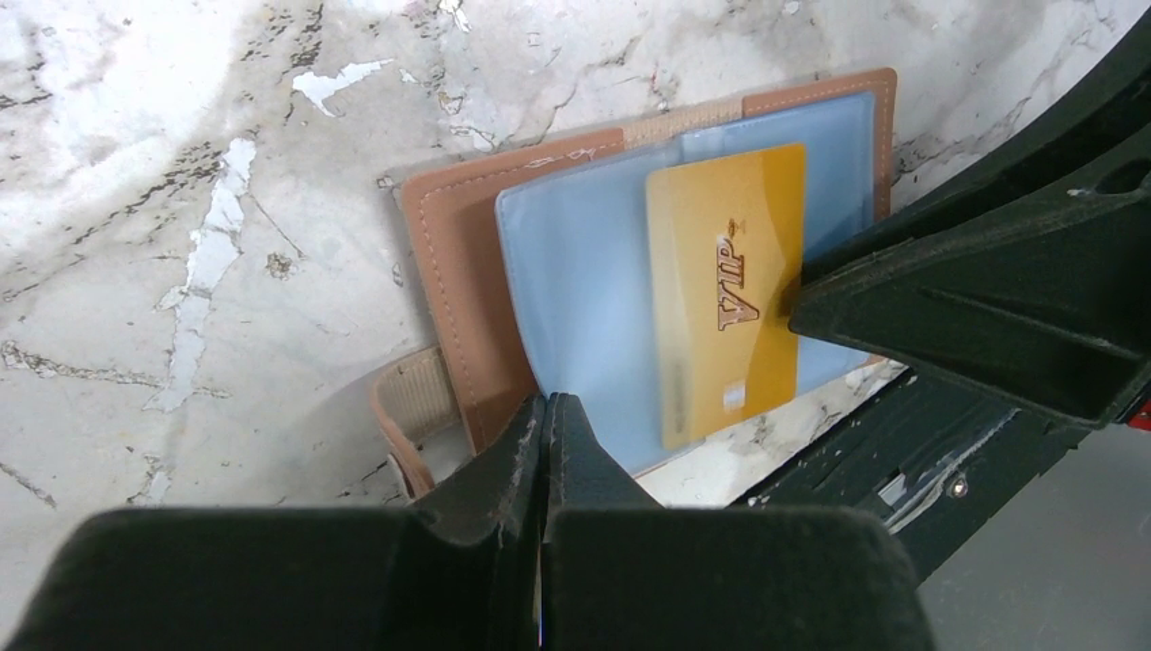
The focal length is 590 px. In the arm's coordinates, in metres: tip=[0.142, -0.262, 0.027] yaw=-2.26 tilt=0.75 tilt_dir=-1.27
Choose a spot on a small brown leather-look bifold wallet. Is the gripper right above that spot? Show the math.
Small brown leather-look bifold wallet: at (473, 369)
Spot straight below the gripper: (527, 386)
Gap right in the picture ≈ -0.017 m
Gap up in the picture ≈ 0.009 m
Picture right, in the arm's axes = (cos(yaw), sin(yaw)) = (cos(-2.26), sin(-2.26)) = (-0.636, -0.772)
Picture up, in the arm's axes = (-sin(yaw), cos(yaw)) = (0.772, -0.636)
Move = gap right * picture right + gap up * picture up = -0.017 * (-0.636, -0.772) + 0.009 * (0.772, -0.636) = (0.018, 0.007) m
New position = tip + move = (0.142, -0.262) + (0.018, 0.007) = (0.160, -0.255) m
Length of the move = sqrt(0.018^2 + 0.007^2) = 0.019 m
Lined up (within 0.02 m)? 0.019 < 0.02, so yes
